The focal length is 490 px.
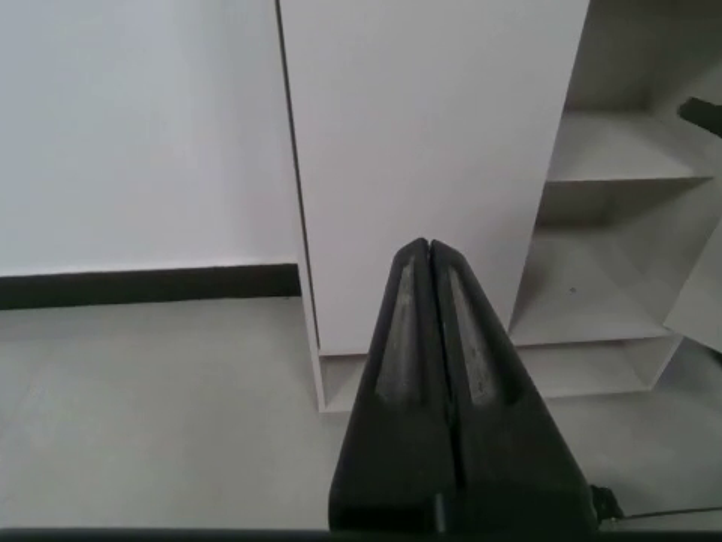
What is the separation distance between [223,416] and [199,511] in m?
0.113

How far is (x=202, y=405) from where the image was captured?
0.616 metres

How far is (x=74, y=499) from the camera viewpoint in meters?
0.532

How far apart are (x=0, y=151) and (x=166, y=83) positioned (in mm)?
233

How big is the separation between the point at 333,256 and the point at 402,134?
138 millimetres

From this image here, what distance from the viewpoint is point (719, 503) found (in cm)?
51.6

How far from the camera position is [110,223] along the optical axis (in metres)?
0.699

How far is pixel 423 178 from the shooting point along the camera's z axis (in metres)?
0.418

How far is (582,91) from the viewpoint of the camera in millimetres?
590

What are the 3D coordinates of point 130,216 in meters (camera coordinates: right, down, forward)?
(-0.316, -0.075, 0.693)

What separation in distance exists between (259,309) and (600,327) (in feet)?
1.531

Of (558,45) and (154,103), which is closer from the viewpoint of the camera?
(558,45)

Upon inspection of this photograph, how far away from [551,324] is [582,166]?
19.2 centimetres

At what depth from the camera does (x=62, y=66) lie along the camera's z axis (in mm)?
562

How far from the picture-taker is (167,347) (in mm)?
690

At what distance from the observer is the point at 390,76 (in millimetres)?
361

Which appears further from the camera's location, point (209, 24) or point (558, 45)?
point (209, 24)

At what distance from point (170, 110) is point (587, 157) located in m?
0.482

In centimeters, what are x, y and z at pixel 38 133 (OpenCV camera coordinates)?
(-38.6, -16.5, 61.0)

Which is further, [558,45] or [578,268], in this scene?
[578,268]

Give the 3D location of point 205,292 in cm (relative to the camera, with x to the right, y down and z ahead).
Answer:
(-23.5, 3.4, 76.2)
